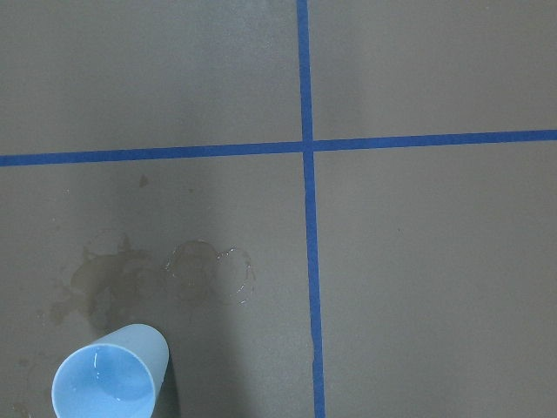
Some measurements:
distance from camera to pixel (x=244, y=73): 14.7 inches
depth of pixel (x=213, y=386): 15.0 inches
Distance (pixel (x=438, y=110), pixel (x=95, y=183)): 13.0 inches
distance from camera to pixel (x=225, y=300): 15.0 inches
